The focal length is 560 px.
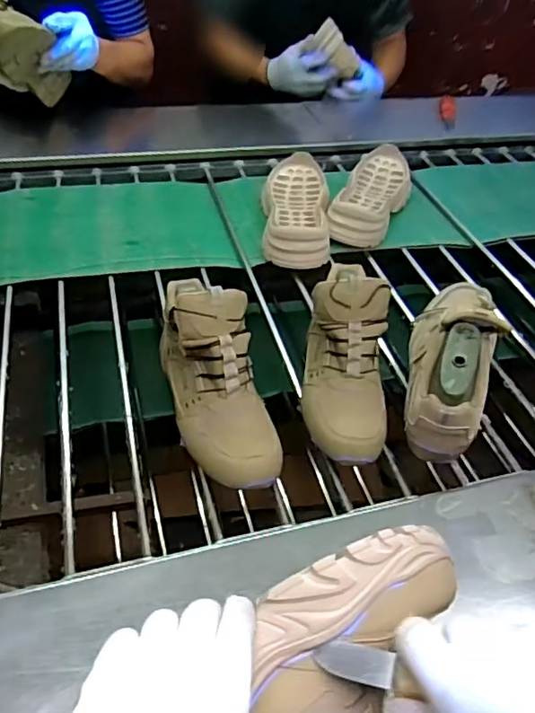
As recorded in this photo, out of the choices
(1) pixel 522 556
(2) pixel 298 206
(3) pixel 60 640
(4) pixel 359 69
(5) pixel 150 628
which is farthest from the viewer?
(4) pixel 359 69

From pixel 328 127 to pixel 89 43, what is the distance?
0.568 m

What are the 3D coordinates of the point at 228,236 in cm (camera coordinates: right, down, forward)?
(-6.5, -20.0, 94.2)

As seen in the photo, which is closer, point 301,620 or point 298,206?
point 301,620

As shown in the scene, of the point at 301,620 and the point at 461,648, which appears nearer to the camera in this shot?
the point at 461,648

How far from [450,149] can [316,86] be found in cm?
35.9

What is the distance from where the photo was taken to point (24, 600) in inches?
18.28

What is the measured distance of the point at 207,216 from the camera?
98.6cm

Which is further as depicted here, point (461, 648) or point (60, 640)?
point (60, 640)

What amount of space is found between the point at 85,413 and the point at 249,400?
0.515 m

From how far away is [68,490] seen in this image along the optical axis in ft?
1.901

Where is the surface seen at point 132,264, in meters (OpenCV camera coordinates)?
(-0.202, -0.138, 0.846)

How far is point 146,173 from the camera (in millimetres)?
1069

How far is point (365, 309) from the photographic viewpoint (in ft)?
2.108

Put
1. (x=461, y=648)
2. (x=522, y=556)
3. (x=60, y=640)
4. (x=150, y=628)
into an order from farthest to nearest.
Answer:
(x=522, y=556)
(x=60, y=640)
(x=150, y=628)
(x=461, y=648)

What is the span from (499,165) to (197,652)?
3.839ft

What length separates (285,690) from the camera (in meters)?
0.355

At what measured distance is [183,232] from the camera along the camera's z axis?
942 mm

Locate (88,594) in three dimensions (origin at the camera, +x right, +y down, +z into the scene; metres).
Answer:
(-0.151, 0.201, 0.476)

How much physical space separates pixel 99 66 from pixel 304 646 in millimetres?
1147

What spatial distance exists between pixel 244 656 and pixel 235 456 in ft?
0.805

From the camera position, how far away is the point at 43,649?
0.446 metres

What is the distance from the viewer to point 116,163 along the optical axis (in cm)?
109.0
